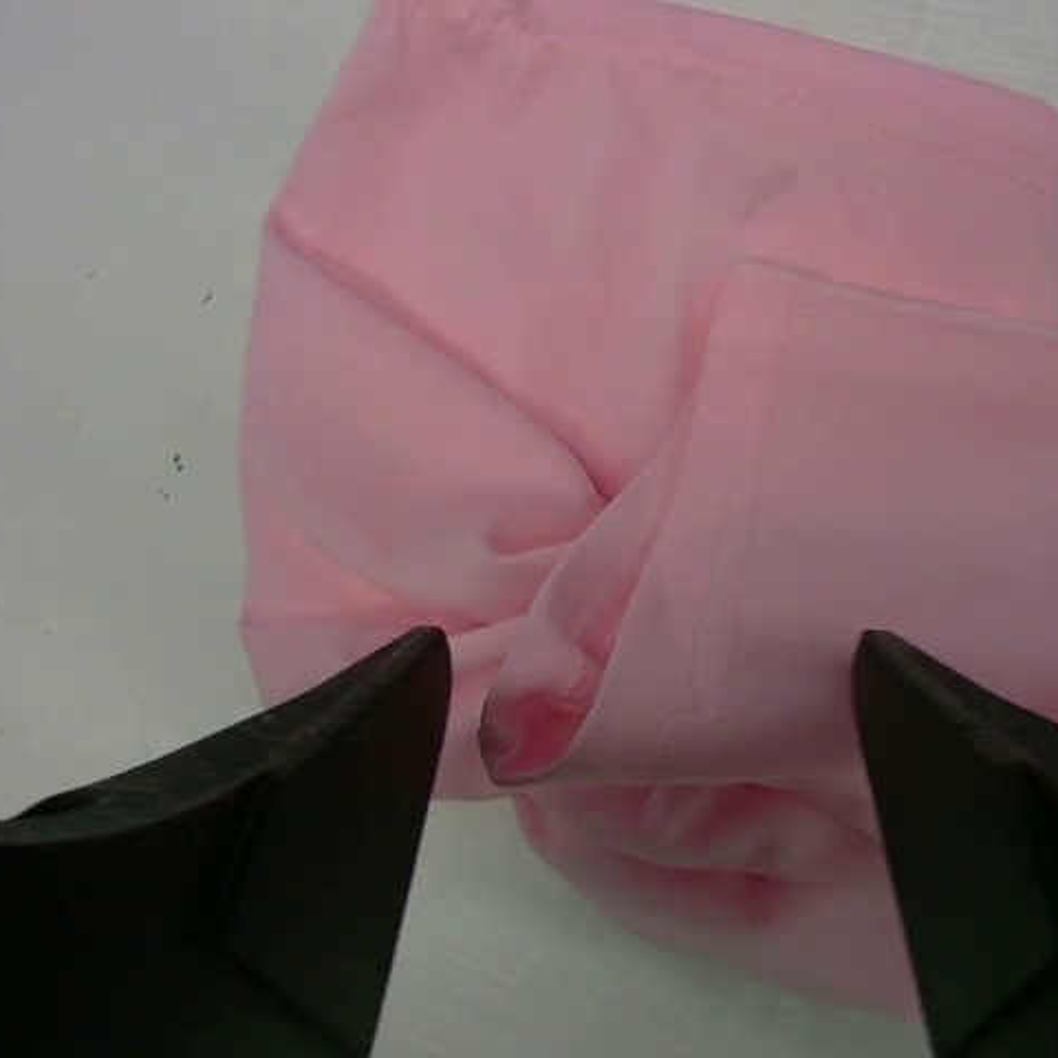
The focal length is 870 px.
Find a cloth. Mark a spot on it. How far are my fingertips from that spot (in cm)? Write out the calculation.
Where the fingertips would meet: pixel (635, 635), depth ≈ 14.9 cm
Cloth: pixel (664, 375), depth ≈ 22.8 cm
Forward = object depth - fingertip depth = 22.8 - 14.9 = 7.9 cm
Right of the fingertips ≈ 0.6 cm
Down from the fingertips ≈ -5.8 cm
Straight-line distance = √(forward² + right² + down²) = √(7.9² + 0.6² + (-5.8)²) = 9.8 cm
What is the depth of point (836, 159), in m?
0.219
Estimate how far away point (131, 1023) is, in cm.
6.5
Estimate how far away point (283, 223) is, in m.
0.260
